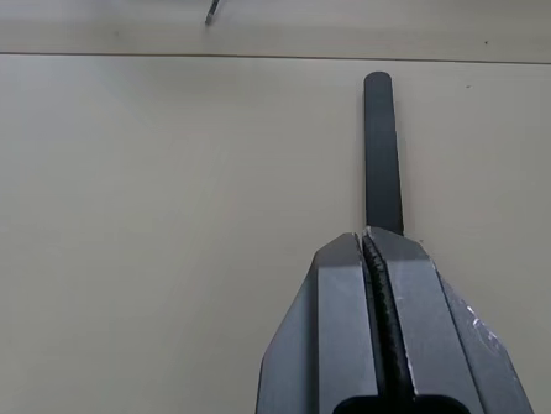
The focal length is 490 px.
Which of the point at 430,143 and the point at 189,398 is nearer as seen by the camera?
the point at 189,398

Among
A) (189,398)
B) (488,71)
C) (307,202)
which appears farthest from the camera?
(488,71)

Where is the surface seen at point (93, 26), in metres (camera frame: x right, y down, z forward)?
(-0.059, -0.059, 0.163)

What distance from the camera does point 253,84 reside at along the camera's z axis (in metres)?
0.141

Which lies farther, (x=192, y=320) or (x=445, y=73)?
(x=445, y=73)

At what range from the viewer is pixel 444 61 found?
0.466 feet

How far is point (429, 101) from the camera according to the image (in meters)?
0.132

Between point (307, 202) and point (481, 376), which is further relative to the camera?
point (307, 202)

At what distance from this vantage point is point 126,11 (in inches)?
6.54

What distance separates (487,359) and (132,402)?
0.062 m

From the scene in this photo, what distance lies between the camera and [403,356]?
6.1cm

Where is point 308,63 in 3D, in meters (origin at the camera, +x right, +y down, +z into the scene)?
(0.010, -0.043, 0.145)

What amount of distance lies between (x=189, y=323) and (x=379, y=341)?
45 millimetres

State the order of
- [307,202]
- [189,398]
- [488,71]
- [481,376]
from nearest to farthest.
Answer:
[481,376] → [189,398] → [307,202] → [488,71]

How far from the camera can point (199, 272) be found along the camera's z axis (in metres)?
0.104

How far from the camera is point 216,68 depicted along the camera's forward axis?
0.478ft

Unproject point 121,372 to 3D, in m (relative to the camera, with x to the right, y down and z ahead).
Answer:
(-0.029, 0.031, 0.094)

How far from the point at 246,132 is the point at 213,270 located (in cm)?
4.1

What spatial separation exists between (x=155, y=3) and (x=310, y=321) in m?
0.140

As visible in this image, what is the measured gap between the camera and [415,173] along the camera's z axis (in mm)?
118

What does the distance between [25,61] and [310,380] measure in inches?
5.47

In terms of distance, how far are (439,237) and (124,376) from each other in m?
0.070

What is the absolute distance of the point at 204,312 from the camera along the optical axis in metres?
0.098
